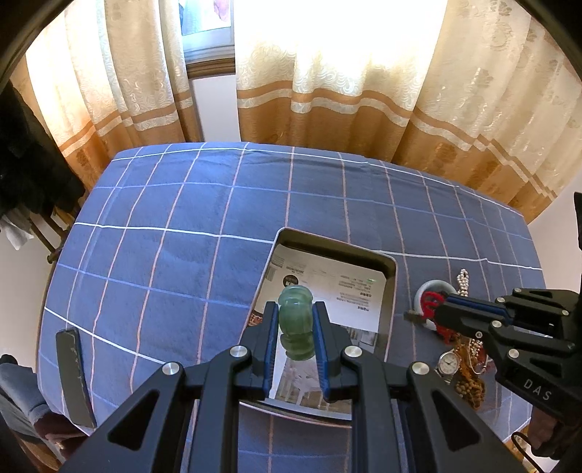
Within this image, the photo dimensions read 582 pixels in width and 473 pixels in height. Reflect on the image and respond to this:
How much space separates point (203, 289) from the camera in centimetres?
26.2

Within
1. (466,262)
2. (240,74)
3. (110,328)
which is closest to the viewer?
(110,328)

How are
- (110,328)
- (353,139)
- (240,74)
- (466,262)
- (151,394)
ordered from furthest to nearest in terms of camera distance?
(353,139)
(240,74)
(466,262)
(110,328)
(151,394)

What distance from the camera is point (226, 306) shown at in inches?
10.04

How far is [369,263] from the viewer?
0.28 metres

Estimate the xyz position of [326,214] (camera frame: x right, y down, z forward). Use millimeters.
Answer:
(49, -54, 329)

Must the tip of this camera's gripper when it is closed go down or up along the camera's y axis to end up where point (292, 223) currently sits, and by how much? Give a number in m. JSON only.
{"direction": "up", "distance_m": 0.072}

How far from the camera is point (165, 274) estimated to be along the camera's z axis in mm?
265

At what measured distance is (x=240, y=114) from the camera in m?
0.59

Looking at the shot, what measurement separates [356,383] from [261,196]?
305mm

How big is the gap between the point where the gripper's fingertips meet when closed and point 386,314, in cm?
15.6

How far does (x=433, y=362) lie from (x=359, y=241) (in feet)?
0.67

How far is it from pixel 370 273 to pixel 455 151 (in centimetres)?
69.7

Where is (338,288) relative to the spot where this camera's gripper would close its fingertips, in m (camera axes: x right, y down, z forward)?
(0.058, 0.013, 0.146)

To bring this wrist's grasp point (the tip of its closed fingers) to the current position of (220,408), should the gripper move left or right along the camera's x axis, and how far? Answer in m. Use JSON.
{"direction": "left", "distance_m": 0.021}

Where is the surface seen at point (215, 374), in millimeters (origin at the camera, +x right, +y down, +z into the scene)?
(-26, 42, 65)

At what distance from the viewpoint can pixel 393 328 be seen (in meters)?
0.26

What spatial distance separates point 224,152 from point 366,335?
0.38 meters

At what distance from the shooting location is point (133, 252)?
10.78 inches

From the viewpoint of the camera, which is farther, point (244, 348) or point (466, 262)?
point (466, 262)

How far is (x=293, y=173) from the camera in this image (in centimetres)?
35.8

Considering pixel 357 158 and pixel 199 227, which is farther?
pixel 357 158

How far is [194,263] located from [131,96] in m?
0.61

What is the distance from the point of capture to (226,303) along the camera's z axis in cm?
25.6

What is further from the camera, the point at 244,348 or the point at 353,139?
the point at 353,139

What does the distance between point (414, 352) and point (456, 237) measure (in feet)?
0.75

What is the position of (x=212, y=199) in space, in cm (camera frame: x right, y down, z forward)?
(-12.5, -7.8, 32.5)
